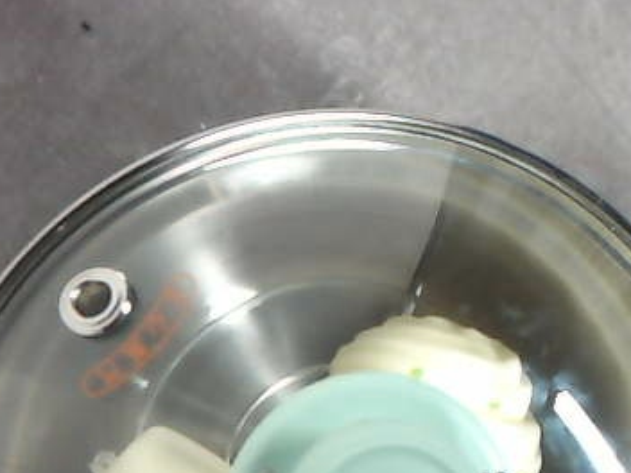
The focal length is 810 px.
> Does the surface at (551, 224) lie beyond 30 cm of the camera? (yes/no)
no
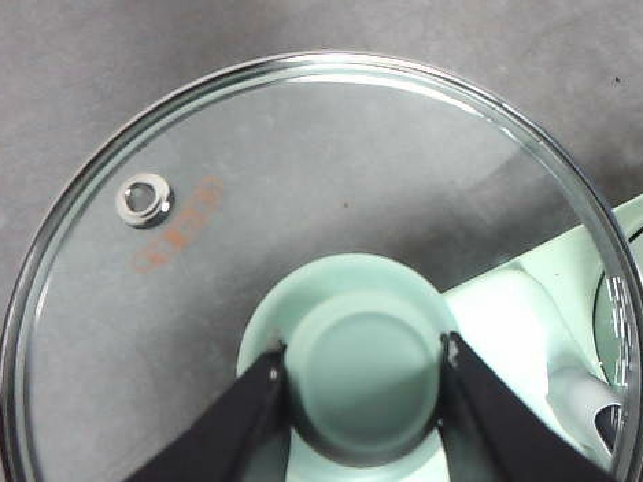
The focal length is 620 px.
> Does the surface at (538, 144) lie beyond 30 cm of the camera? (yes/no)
no
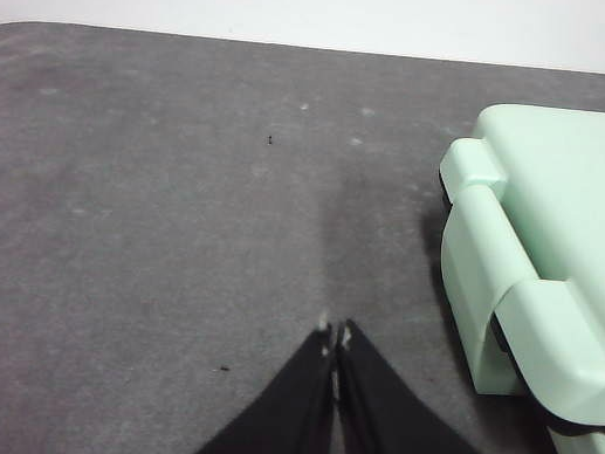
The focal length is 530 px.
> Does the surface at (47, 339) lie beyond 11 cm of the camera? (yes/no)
yes
